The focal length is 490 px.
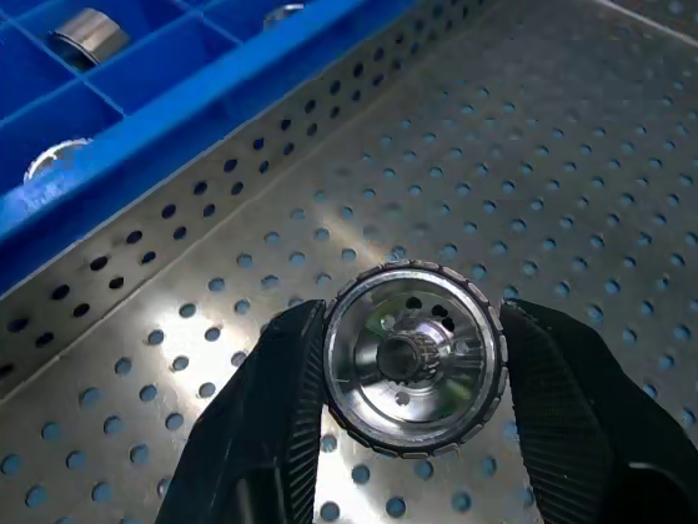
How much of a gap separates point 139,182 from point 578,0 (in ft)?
1.006

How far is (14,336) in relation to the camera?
177 millimetres

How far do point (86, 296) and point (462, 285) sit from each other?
0.517 feet

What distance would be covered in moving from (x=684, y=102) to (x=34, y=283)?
35.1 cm

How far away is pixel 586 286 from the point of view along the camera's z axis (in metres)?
0.228

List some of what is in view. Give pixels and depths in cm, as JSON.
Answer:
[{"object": "shiny metal roller", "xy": [413, 357], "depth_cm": 9.1}]

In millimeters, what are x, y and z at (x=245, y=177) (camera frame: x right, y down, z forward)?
(-47, -39, 226)

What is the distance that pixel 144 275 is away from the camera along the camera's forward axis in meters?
0.211

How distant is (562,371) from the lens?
0.071m

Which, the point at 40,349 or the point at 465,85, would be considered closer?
the point at 40,349

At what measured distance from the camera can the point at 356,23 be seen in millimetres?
222

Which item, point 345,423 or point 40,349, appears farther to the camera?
point 40,349

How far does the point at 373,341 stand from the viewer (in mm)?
96

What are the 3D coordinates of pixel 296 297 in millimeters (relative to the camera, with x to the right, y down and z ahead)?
(-23, 16, 218)

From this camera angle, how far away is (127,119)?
0.583 feet

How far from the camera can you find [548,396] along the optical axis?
7.6cm

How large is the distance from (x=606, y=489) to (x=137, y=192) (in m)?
0.174

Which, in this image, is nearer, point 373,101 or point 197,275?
point 197,275
